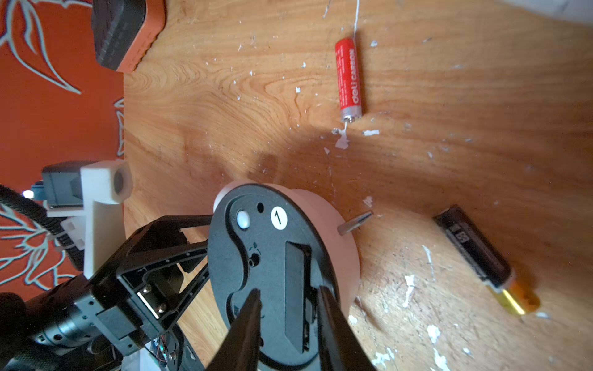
(1) My hand camera: how far up or down to the black-and-yellow battery @ (491, 266) from my aim?
Solution: 0.012 meters up.
(2) To get my fingers lined up with the black-and-yellow battery @ (491, 266), which way and how far do I move sideways?
Solution: 0.092 meters right.
(3) How far is the red battery @ (346, 58) beyond where the jaws currently end, along the gripper axis?
Solution: ~0.090 meters.
(4) Estimate the left/right move needed to align the gripper with the red battery @ (346, 58).
Solution: 0.035 meters right.
(5) Distance from the jaw tips to the black-and-yellow battery @ (491, 266) along the approach axis?
Solution: ~0.008 meters.
